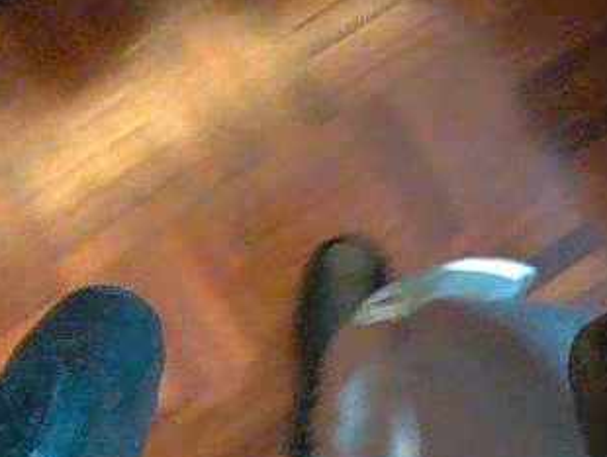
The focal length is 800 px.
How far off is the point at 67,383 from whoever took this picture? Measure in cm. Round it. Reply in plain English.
From where the picture was taken, the point at 67,383 is about 7 centimeters away.
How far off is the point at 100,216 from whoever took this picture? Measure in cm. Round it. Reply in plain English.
From where the picture was taken, the point at 100,216 is about 63 centimeters away.
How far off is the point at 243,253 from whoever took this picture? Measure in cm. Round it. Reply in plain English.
From where the picture was taken, the point at 243,253 is about 63 centimeters away.
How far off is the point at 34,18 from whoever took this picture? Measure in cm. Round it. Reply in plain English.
From where the picture was taken, the point at 34,18 is about 63 centimeters away.
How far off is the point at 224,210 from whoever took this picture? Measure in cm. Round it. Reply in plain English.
From where the picture was taken, the point at 224,210 is about 63 centimeters away.
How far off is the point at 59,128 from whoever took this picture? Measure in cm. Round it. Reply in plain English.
From where the picture was taken, the point at 59,128 is about 63 centimeters away.
